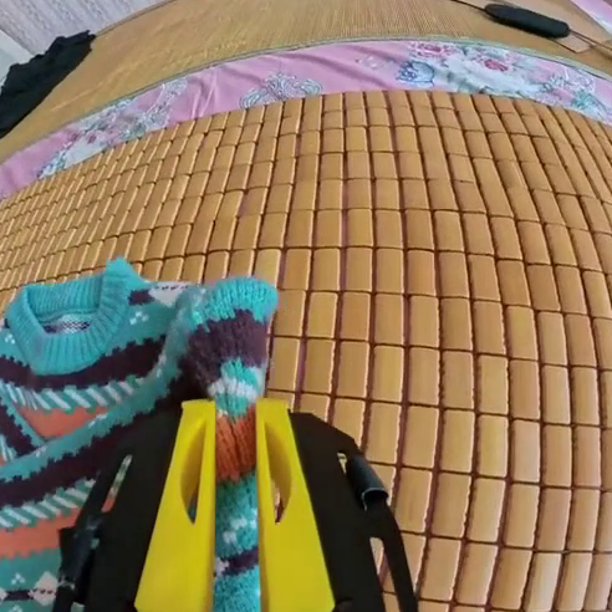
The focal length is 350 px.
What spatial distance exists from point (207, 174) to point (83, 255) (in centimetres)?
18.1

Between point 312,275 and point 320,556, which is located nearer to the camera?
point 320,556

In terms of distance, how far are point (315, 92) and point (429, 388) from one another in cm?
39.6

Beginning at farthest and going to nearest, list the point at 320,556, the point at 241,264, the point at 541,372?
the point at 241,264, the point at 541,372, the point at 320,556

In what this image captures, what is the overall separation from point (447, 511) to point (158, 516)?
199mm

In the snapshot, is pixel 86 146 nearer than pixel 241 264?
No

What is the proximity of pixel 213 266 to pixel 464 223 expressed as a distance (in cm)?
22.7

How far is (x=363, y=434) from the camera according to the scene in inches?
8.85

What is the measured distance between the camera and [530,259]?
26.7 cm

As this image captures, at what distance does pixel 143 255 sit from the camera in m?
0.351

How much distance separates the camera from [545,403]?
8.36 inches

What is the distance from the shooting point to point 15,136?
78.7 centimetres

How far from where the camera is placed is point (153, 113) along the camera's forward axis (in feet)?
1.695

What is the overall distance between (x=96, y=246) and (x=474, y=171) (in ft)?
1.389

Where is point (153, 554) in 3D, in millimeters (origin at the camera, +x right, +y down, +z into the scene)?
(-30, 49, 53)

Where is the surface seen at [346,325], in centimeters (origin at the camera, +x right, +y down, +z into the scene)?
(3.1, 1.4, 26.6)

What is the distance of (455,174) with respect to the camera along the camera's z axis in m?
0.322

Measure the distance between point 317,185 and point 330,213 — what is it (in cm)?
4.3

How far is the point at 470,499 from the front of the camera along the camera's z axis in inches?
7.56

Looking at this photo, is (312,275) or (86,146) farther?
(86,146)

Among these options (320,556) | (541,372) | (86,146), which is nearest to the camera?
(320,556)

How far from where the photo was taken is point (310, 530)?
65mm

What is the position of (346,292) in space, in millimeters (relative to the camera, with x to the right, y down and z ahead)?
(32, -11, 281)
